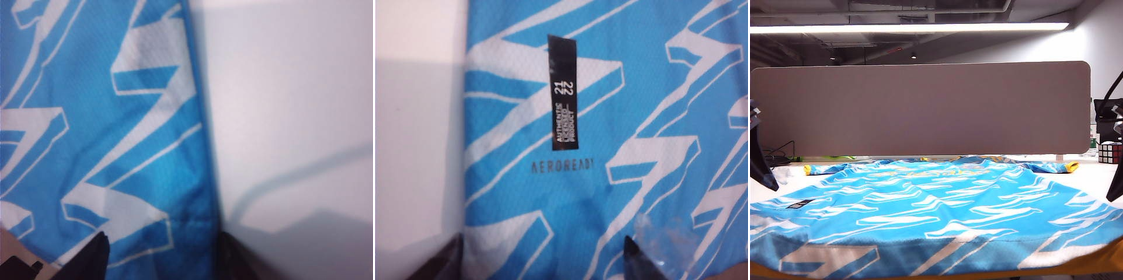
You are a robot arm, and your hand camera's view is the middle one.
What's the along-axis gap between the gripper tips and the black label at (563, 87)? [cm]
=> Roughly 5.9cm
